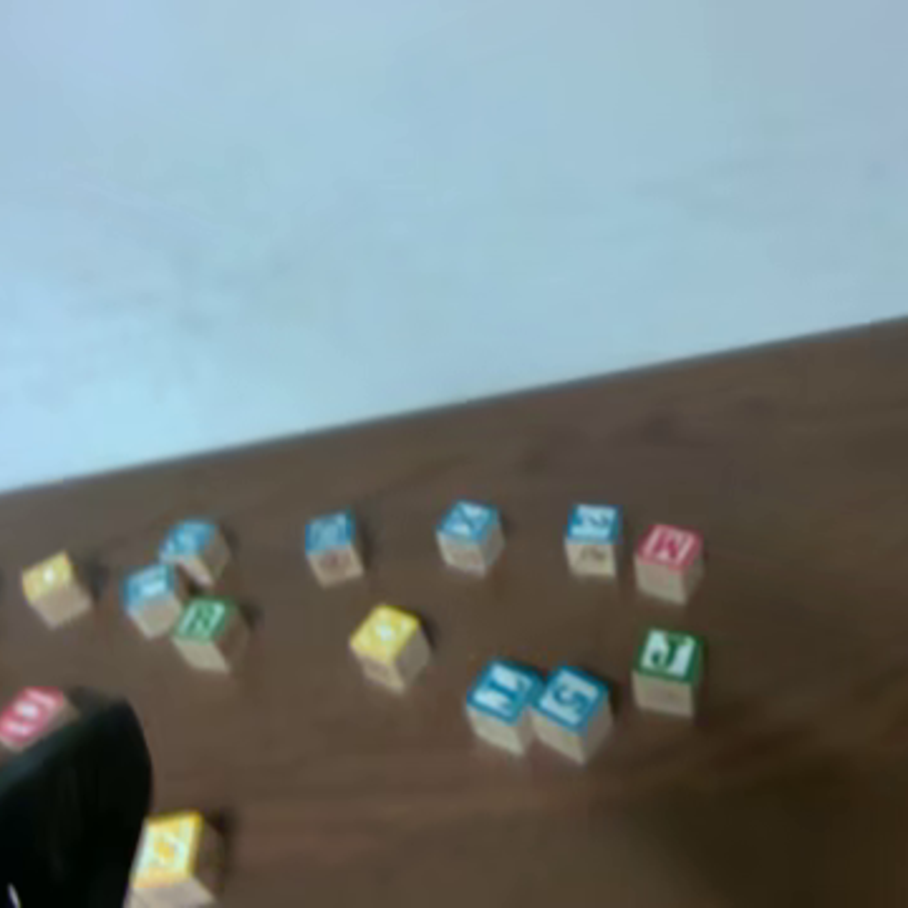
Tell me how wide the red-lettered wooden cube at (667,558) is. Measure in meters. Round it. ~0.04 m
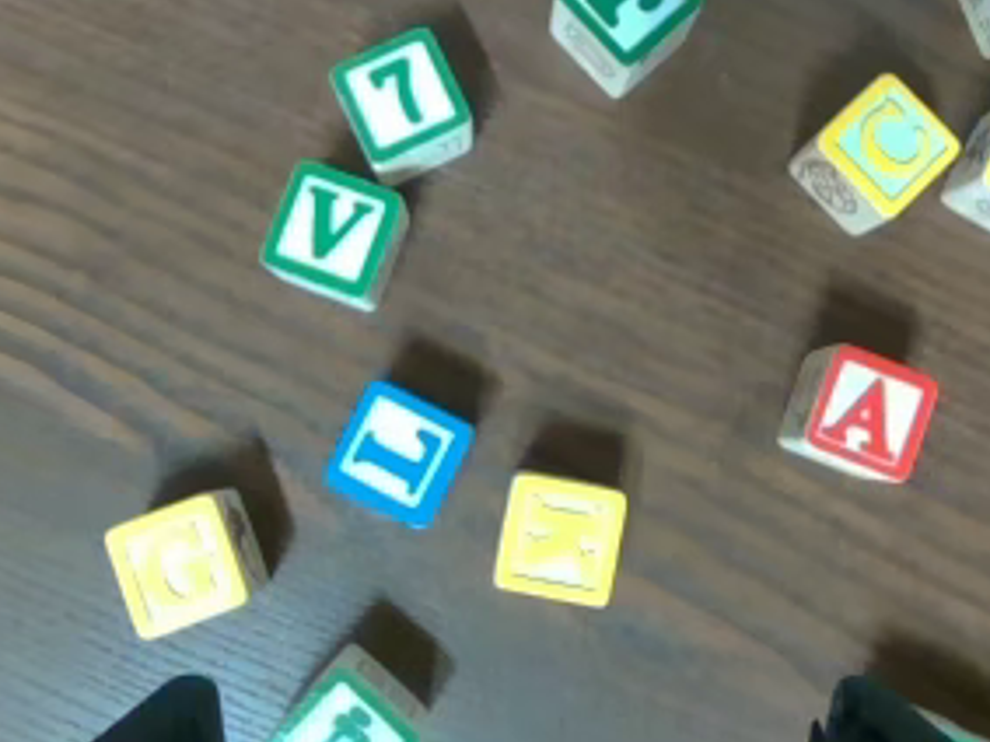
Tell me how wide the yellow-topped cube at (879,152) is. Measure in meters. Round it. ~0.04 m
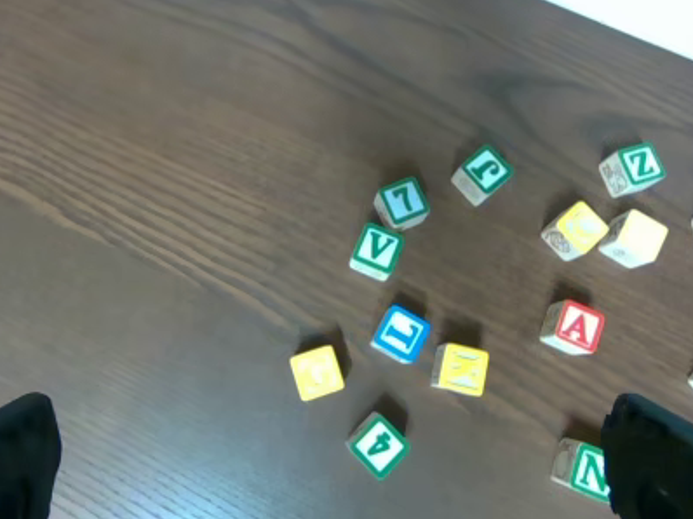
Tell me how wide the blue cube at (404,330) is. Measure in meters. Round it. ~0.03 m
